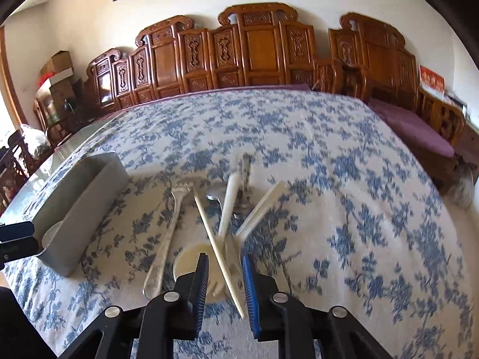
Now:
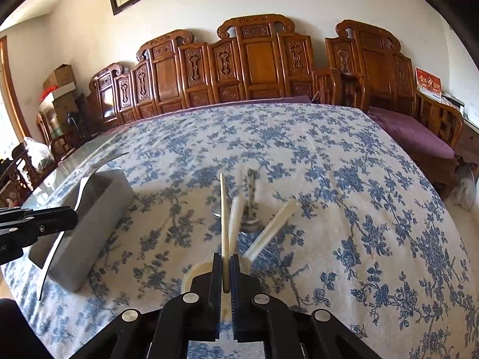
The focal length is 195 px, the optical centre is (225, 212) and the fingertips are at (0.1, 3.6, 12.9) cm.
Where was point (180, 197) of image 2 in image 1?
[173, 180]
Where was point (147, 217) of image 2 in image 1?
[140, 200]
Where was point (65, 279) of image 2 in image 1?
[57, 264]
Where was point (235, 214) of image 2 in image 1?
[228, 198]
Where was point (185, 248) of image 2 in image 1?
[176, 230]
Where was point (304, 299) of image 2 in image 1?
[297, 285]
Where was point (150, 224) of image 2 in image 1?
[143, 207]
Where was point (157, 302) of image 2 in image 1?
[148, 285]
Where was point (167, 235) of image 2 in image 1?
[159, 218]
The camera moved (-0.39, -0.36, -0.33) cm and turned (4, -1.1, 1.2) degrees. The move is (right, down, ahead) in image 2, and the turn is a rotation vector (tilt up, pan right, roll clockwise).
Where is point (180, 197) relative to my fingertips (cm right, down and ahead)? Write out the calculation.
Match in image 1: (173, 180)
Lens distortion: small
Without the rotation = (173, 180) rotated by (-4, 1.1, -1.2) degrees = (177, 195)
Shift in x = 177 − 180 = -3 px, too small to triangulate
Depth ≈ 28.7 cm
Right of the camera ≈ -6.8 cm
Down from the camera ≈ -2.3 cm
From the fingertips = (right, down, depth) − fingertips = (-6.8, -2.3, 28.7) − (0.1, 3.6, 12.9) = (-6.9, -5.9, 15.8) cm
Would closing now pinch that exact spot? no
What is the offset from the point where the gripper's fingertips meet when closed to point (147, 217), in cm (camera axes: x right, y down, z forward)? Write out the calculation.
Match in image 1: (140, 200)
Lens distortion: small
Without the rotation = (140, 200) rotated by (-4, 1.1, -1.2) degrees = (144, 215)
Shift in x = 144 − 147 = -3 px, too small to triangulate
Depth ≈ 26.8 cm
Right of the camera ≈ -11.3 cm
Down from the camera ≈ 0.7 cm
From the fingertips = (right, down, depth) − fingertips = (-11.3, 0.7, 26.8) − (0.1, 3.6, 12.9) = (-11.4, -2.9, 13.9) cm
Would closing now pinch that exact spot? no
